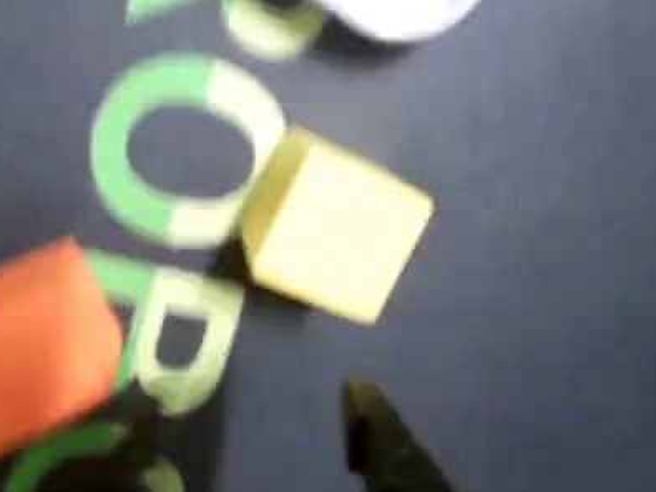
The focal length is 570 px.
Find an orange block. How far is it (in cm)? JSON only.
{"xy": [15, 354], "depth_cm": 10.4}
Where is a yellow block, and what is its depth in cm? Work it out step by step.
Position in the image: (329, 223)
Opposite edges: (253, 191), (403, 267)
Size in the image = sqrt((403 - 253)^2 + (267 - 191)^2) = 168 px
True size ≈ 3.5 cm
Depth = focal length * true size / size in the image = 570 * 3.5 / 168 = 11.9 cm
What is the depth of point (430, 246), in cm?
13.7
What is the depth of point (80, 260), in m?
0.119
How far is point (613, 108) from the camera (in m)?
0.137
